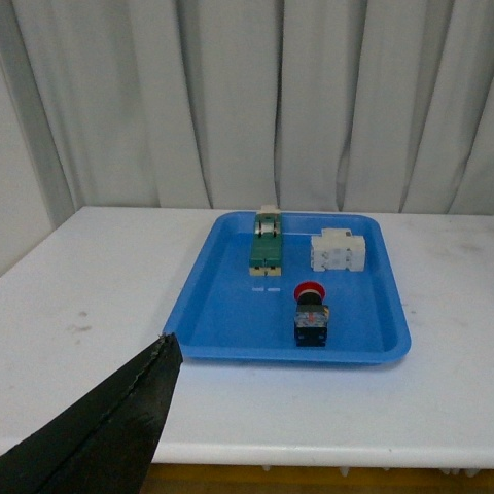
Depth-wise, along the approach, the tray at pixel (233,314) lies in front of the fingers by 331 mm.
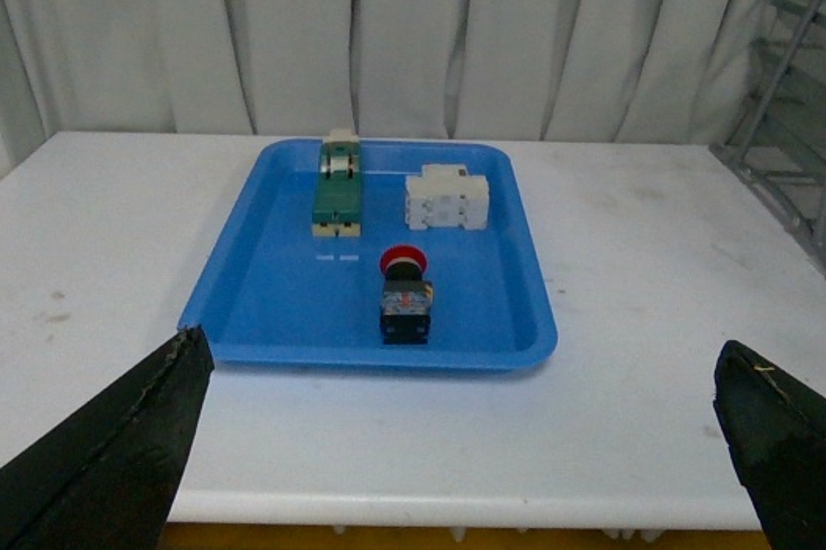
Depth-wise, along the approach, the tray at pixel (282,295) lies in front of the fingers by 332 mm.
